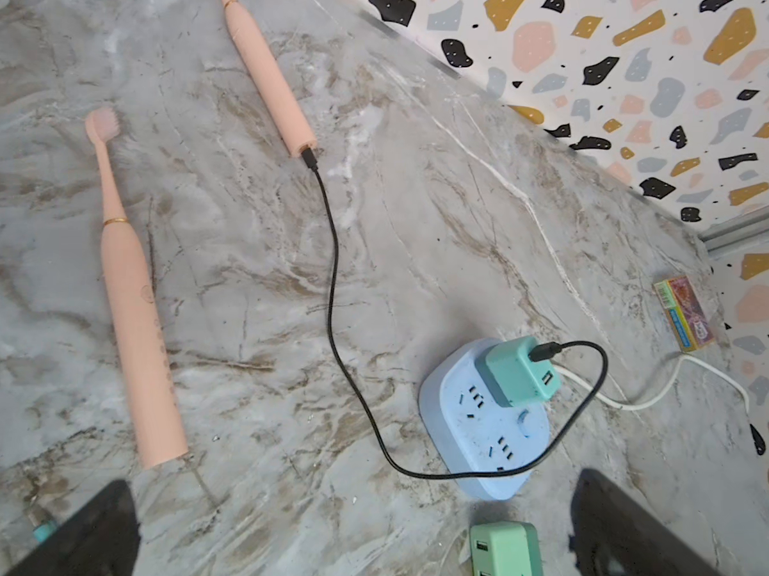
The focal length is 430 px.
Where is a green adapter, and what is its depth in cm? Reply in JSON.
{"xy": [505, 557], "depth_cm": 30.2}
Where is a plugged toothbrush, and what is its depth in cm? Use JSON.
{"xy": [269, 74], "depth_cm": 35.6}
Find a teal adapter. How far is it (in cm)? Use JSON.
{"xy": [514, 370], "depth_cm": 31.1}
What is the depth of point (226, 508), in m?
0.25
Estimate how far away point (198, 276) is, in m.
0.29
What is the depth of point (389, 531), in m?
0.29
